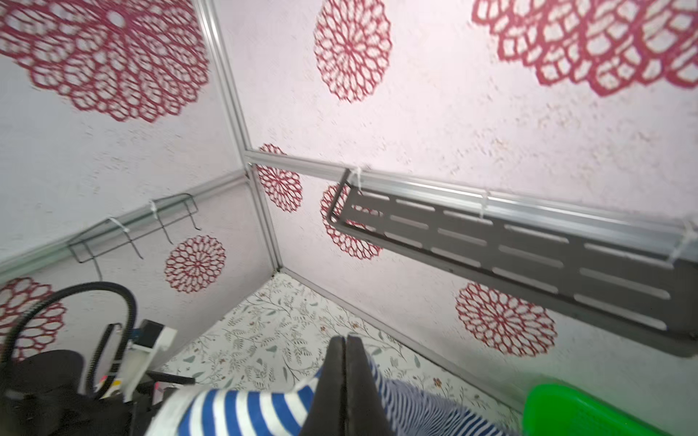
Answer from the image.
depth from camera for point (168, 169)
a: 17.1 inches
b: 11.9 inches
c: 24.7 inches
c
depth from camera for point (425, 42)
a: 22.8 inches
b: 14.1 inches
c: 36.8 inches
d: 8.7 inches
b
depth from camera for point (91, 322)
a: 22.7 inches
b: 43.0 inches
a
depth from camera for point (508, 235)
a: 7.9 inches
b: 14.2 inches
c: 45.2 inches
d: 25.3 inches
b
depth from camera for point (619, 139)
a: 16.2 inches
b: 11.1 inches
b
